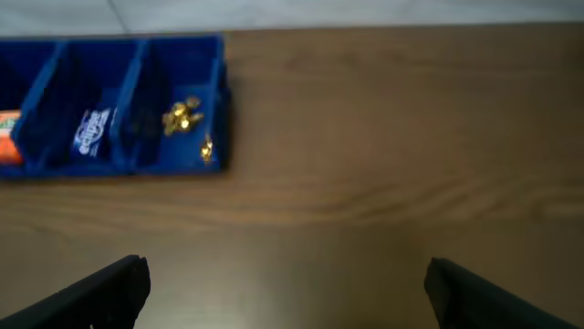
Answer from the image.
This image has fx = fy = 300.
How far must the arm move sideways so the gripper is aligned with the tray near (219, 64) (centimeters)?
Best guess: 8.7cm to the left.
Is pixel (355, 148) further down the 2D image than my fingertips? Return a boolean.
False.
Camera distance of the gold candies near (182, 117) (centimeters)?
39.4cm from the camera.
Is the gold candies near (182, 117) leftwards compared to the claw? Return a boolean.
true
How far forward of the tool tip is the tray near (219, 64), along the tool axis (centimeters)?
Approx. 28.2cm.
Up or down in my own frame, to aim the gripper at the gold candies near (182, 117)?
Shift down.
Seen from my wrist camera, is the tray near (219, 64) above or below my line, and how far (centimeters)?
Should be 1.6cm up.
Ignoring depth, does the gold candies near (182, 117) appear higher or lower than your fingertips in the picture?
In the picture, the gold candies near (182, 117) appears higher than the fingertips.
